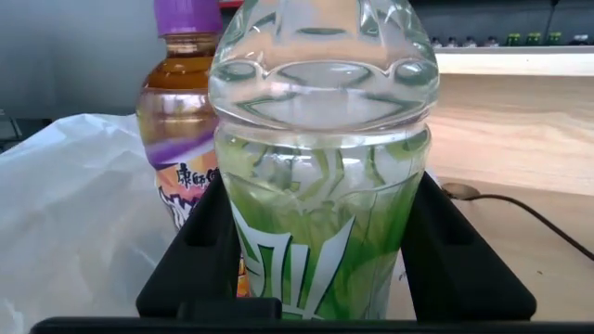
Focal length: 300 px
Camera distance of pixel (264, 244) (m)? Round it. 0.08
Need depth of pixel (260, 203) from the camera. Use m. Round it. 0.08
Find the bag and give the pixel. (74, 204)
